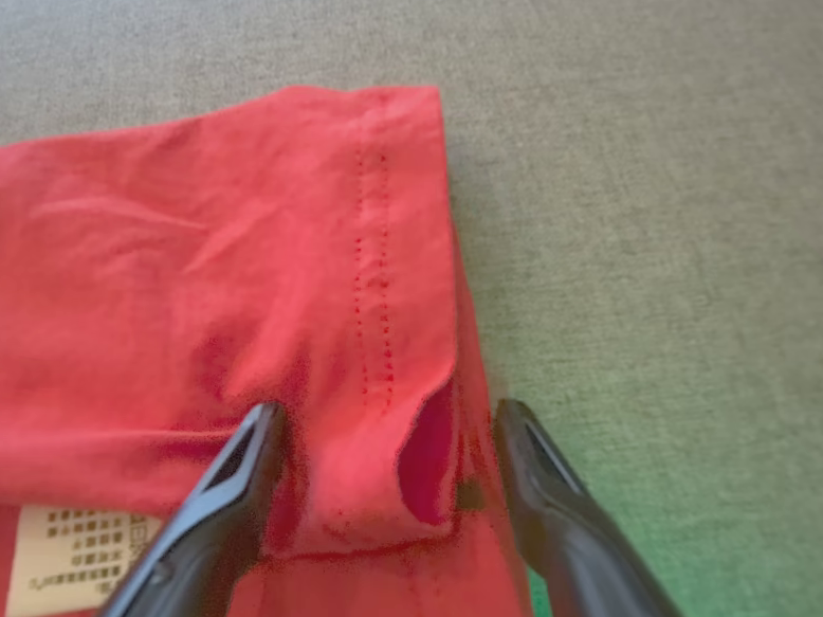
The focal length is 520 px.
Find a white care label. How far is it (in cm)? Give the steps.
Pixel: (77, 561)
Edge pixels: (78, 611), (86, 509)
Size in pixels = √((86 − 78)² + (611 − 509)²) = 102 px
True size ≈ 1.9 cm
Depth = focal length × true size / size in pixels = 520 × 1.9 / 102 = 9.7 cm
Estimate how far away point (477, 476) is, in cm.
10.1
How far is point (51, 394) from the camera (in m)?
0.114
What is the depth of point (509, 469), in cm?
8.8
